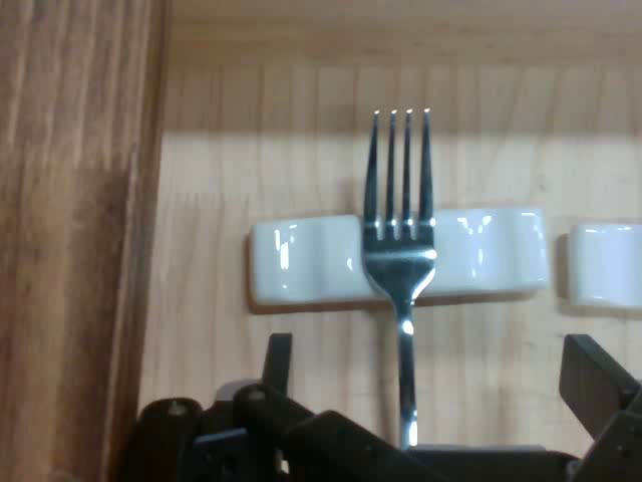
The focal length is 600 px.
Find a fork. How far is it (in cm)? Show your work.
Position in the image: (399, 255)
Edges: (369, 281), (431, 278)
Span in the image = √((431 - 369)² + (281 - 278)²) = 62 px
Real span ≈ 2.3 cm
Depth = focal length · real span / span in the image = 600 · 2.3 / 62 = 22.3 cm
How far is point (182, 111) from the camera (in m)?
0.256
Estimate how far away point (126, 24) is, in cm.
15.6
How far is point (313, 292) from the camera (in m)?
0.226
